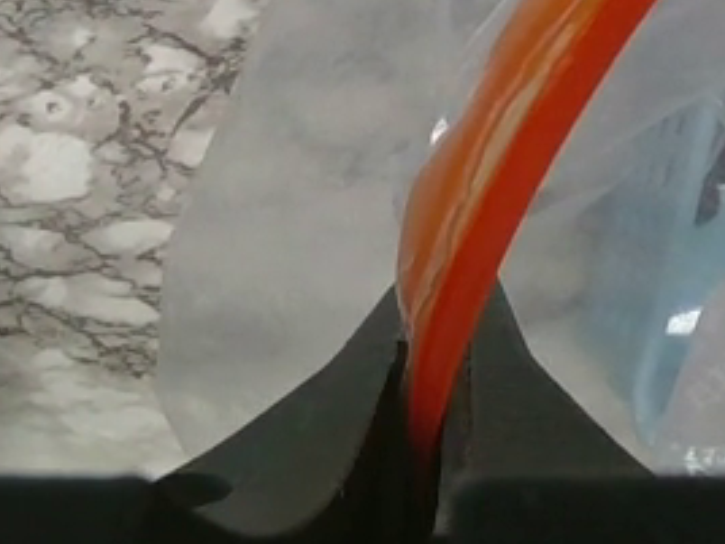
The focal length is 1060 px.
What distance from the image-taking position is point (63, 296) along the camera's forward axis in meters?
0.34

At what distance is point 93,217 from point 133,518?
30.8cm

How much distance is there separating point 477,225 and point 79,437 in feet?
0.86

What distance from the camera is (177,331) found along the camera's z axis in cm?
33.9

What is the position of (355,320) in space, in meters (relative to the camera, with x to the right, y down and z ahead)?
(-0.001, 0.015, 0.343)

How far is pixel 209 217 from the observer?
1.101 feet

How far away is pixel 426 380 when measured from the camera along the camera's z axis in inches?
3.96

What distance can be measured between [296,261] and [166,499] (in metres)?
0.30

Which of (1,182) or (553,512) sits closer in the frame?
(553,512)

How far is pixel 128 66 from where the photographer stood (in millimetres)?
328

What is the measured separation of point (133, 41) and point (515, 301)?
14.4 centimetres

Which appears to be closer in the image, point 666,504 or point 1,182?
point 666,504

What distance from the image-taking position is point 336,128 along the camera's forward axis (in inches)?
13.20

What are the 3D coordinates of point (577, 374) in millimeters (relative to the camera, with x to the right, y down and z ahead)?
(71, 33, 346)

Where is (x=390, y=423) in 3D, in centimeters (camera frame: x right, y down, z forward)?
(0.3, 1.3, 9.3)

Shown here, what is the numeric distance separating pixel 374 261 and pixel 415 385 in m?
0.24

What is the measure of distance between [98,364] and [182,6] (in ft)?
0.37

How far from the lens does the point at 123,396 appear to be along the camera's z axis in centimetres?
34.0

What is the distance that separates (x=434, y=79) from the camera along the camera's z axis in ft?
1.10

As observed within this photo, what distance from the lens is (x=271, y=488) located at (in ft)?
0.25

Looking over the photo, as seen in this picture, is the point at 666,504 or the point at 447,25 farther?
the point at 447,25
